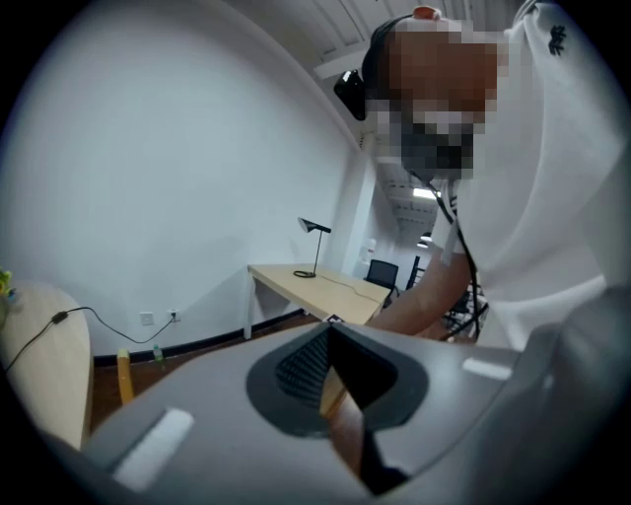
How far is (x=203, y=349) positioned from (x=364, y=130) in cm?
325.0

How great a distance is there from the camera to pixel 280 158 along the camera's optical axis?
1114mm

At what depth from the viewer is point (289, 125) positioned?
106.7cm

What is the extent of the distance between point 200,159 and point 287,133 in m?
0.754

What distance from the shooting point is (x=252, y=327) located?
126.7cm

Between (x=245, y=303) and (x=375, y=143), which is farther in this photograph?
(x=375, y=143)

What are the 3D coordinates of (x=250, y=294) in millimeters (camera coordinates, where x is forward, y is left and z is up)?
(1136, 563, -380)

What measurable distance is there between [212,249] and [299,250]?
2.828ft

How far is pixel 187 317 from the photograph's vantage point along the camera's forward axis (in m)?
0.786

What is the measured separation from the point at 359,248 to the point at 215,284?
2024 mm

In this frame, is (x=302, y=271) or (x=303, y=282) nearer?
(x=303, y=282)

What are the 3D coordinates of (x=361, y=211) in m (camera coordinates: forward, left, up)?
(2.110, -0.621, 0.546)

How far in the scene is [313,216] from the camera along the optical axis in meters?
1.628

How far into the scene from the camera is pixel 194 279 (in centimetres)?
80.9

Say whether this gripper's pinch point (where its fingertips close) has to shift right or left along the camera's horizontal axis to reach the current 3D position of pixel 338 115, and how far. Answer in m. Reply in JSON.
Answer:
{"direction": "right", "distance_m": 0.216}

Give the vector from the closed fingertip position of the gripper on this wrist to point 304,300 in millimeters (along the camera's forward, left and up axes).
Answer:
(666, 89, -227)

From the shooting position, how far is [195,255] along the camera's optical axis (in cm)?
79.6

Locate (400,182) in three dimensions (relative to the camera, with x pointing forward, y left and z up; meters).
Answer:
(3.322, -2.070, 1.667)

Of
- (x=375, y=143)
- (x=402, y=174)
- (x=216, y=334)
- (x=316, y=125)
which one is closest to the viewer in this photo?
(x=216, y=334)

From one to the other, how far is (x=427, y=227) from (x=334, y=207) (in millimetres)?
4188

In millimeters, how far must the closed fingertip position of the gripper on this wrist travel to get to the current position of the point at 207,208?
1038

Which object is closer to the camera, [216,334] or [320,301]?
[320,301]

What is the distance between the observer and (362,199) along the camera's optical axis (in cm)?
203.8

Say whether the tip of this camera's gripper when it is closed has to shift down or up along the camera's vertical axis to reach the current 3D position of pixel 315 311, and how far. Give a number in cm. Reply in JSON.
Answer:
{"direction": "down", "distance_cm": 27.1}

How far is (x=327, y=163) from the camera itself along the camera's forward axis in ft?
5.234

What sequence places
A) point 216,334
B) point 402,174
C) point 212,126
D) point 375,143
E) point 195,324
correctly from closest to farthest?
point 212,126, point 195,324, point 216,334, point 375,143, point 402,174

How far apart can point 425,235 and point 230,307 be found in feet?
17.281
